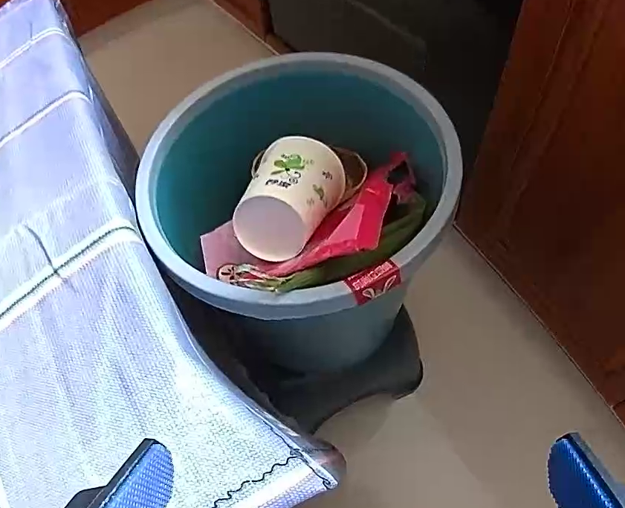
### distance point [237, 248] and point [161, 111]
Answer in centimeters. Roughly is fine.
71

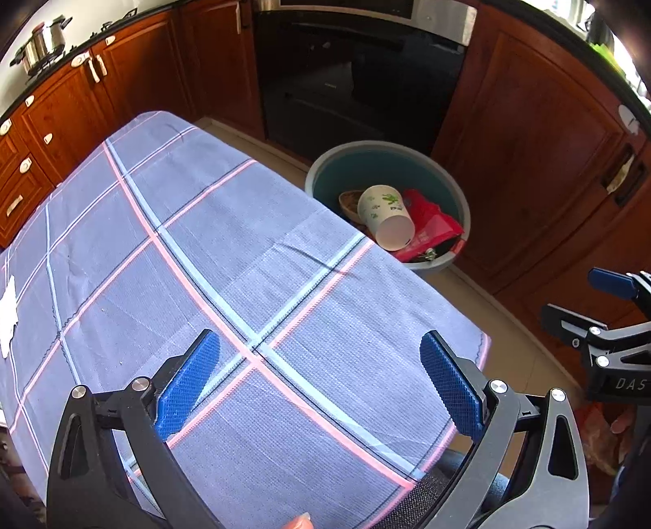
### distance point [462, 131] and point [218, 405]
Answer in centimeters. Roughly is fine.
57

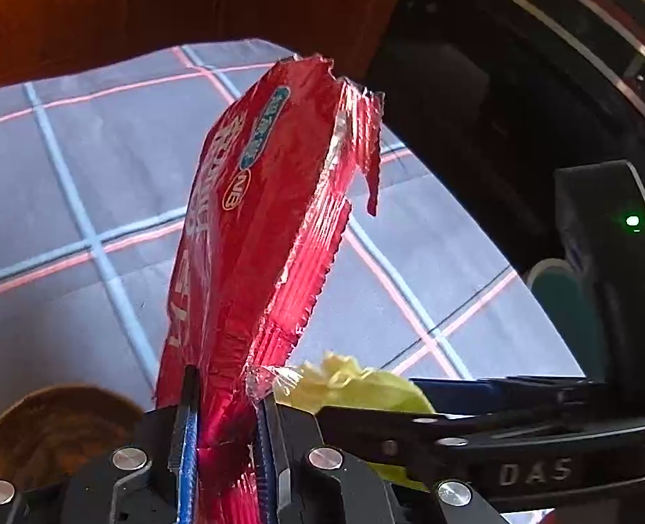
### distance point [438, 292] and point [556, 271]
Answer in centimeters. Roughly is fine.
28

